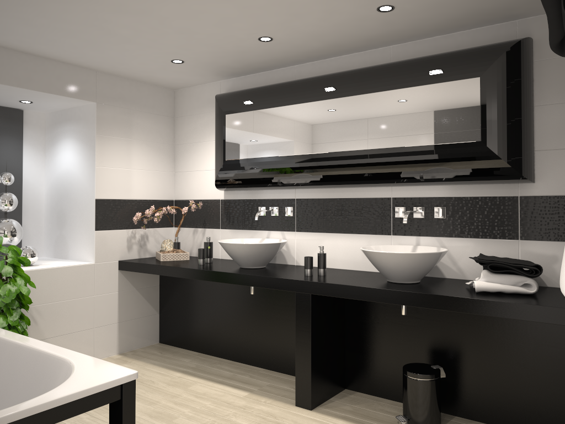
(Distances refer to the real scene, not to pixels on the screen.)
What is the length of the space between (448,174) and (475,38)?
0.94 metres

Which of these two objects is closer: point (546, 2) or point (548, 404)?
point (546, 2)

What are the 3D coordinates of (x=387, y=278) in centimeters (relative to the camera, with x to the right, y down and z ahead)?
(68, 53, 316)

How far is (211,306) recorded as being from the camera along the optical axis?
440 centimetres

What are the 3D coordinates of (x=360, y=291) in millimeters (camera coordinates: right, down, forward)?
(480, 586, 3008)

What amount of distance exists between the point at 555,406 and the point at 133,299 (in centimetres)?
345

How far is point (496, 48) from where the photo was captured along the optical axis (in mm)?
2993

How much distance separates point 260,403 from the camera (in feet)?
10.9

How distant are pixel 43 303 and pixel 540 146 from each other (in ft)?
12.4

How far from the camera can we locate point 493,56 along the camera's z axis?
2978 millimetres

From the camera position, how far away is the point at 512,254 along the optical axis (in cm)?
311

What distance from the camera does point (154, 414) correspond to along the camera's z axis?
3.14 meters

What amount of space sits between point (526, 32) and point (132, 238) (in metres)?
3.59

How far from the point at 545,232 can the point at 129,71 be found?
3.50 m

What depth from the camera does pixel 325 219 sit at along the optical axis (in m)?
3.93

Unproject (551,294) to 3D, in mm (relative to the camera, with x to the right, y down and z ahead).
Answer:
(1503, 551, 2734)

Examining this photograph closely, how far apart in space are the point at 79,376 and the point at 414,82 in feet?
8.50

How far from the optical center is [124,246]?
14.7 feet

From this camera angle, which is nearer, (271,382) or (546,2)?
(546,2)

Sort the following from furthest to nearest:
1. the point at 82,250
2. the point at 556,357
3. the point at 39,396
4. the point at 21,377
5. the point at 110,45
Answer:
the point at 82,250, the point at 110,45, the point at 556,357, the point at 21,377, the point at 39,396

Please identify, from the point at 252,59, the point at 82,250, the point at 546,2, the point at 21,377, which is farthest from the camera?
the point at 82,250

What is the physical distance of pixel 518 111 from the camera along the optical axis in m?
2.94

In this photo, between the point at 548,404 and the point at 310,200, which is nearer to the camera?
the point at 548,404
